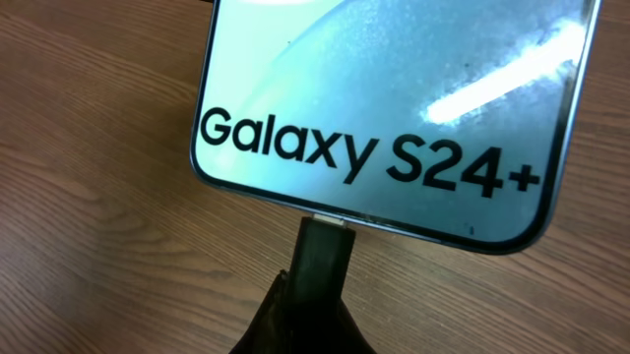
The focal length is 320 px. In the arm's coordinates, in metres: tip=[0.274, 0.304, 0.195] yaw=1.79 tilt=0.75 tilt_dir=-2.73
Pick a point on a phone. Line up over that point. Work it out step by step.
Phone: pixel (388, 106)
Spot straight below the gripper: (351, 283)
Error right in the picture ~ 0.022 m
Error up in the picture ~ 0.036 m
Picture right, in the arm's axes = (cos(yaw), sin(yaw)) = (cos(1.79), sin(1.79)) = (-0.217, 0.976)
Picture up, in the arm's axes = (-sin(yaw), cos(yaw)) = (-0.976, -0.217)
Move = error right * picture right + error up * picture up = 0.022 * (-0.217, 0.976) + 0.036 * (-0.976, -0.217) = (-0.040, 0.014) m
New position = tip + move = (0.274, 0.304) + (-0.040, 0.014) = (0.234, 0.318) m
Length of the move = sqrt((-0.040)**2 + 0.014**2) = 0.042 m
Lined up before the move (within 0.02 m)? 0.042 >= 0.02, so no
